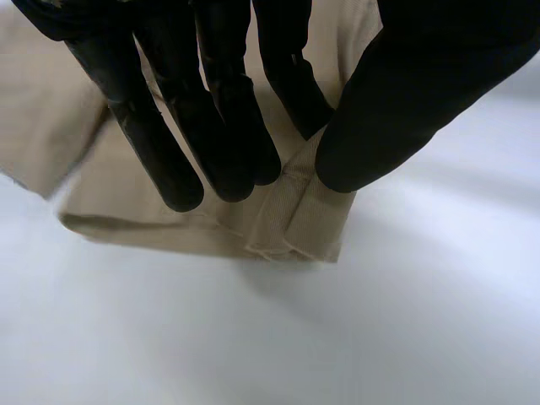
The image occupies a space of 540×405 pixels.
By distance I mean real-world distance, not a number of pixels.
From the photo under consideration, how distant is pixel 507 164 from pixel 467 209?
0.05 metres

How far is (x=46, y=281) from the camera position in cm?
29.1

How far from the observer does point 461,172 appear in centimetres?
27.4

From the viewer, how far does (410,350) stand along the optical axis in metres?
0.23

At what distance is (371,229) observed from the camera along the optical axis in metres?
0.27

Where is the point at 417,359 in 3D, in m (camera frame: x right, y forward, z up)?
(0.103, 0.231, -0.109)

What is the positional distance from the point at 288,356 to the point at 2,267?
271 millimetres

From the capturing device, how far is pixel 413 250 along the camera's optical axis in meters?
0.26

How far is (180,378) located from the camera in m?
0.25

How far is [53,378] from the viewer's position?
0.854 ft

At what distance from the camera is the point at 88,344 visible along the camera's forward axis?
10.50 inches

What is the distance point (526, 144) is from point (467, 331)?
0.16 meters

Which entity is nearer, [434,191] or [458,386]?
[458,386]

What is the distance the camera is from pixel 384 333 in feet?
0.79

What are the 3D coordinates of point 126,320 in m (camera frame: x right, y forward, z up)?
(-0.119, 0.270, -0.094)

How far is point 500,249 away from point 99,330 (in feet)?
1.06

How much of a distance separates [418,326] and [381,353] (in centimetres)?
3.3

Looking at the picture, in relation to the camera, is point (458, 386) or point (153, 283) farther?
point (153, 283)

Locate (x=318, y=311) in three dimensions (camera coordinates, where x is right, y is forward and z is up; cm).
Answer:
(3.6, 25.2, -8.1)

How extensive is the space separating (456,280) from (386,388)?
94mm

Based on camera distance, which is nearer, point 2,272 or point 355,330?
point 355,330
